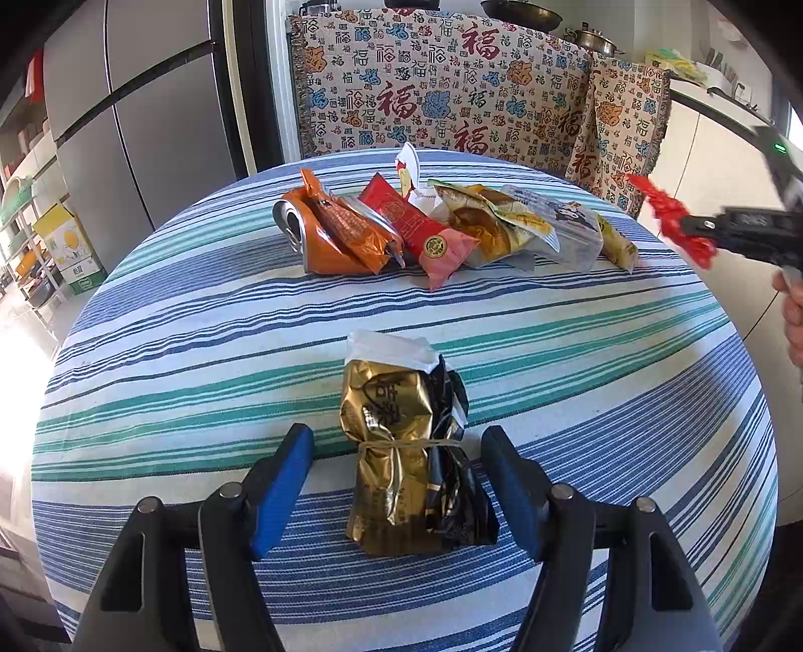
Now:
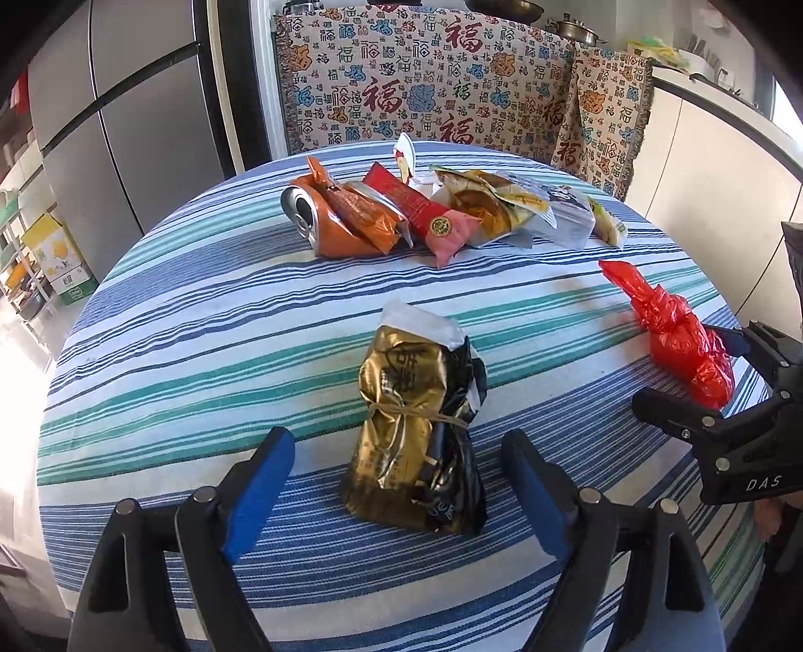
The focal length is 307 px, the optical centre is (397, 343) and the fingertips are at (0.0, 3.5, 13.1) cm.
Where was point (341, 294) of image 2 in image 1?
[327, 315]
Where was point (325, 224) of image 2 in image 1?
[314, 241]
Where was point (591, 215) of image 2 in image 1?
[600, 235]
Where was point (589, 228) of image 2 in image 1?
[597, 250]
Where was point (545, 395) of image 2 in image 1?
[533, 435]
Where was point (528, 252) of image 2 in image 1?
[530, 274]
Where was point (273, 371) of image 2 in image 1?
[252, 393]
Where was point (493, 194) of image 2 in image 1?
[492, 213]
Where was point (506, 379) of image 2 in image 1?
[491, 416]
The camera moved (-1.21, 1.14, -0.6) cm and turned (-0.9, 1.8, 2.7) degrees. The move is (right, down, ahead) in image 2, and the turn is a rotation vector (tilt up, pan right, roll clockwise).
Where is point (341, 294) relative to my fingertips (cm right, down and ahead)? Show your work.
Match in image 1: (327, 315)
Lens distortion: small
With the camera's turn undone = (327, 315) rotated by (0.9, -1.8, -2.7) degrees = (315, 313)
Shift in x = 315 − 341 = -26 px
Pixels from centre = 315 − 397 = -82 px
Depth = (focal length × move right − pixels from centre × move ahead) ÷ shift = (307 × (-1.21) − (-82) × (-0.6)) ÷ (-26) = (-371.47 − 49.2) ÷ (-26) = -420.67 ÷ (-26) = 16.2 cm
Right of the camera = (x − centre x) × depth ÷ focal length = (341 − 397) × 16.2 ÷ 307 = -3.0 cm
Down from the camera = (y − centre y) × depth ÷ focal length = (294 − 343) × 16.2 ÷ 307 = -2.6 cm
Offset = (right, down, depth) − fingertips = (-3.0, -2.6, 16.2) − (0.0, 3.5, 13.1) = (-3.0, -6.1, 3.1) cm
Between the fingers? no
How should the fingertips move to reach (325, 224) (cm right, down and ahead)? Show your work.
Match in image 1: (314, 241)
Lens distortion: small
With the camera's turn undone = (314, 241) rotated by (0.9, -1.8, -2.7) degrees = (298, 239)
Shift in x = 298 − 325 = -27 px
Pixels from centre = 298 − 397 = -99 px
Depth = (focal length × move right − pixels from centre × move ahead) ÷ shift = (307 × (-1.21) − (-99) × (-0.6)) ÷ (-27) = (-371.47 − 59.4) ÷ (-27) = -430.87 ÷ (-27) = 16.0 cm
Right of the camera ≈ -4.0 cm
Down from the camera ≈ -6.6 cm
Offset = (right, down, depth) − fingertips = (-4.0, -6.6, 16.0) − (0.0, 3.5, 13.1) = (-4.0, -10.1, 2.9) cm
Between the fingers? no
